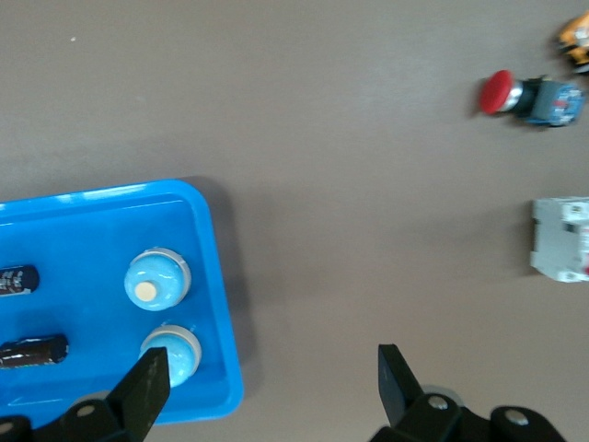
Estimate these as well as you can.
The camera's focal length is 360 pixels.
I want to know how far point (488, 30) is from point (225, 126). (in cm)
26.2
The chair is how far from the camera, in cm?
chair not visible
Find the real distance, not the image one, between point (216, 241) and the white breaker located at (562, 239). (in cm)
33.2
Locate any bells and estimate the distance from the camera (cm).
(156, 280), 34.6cm
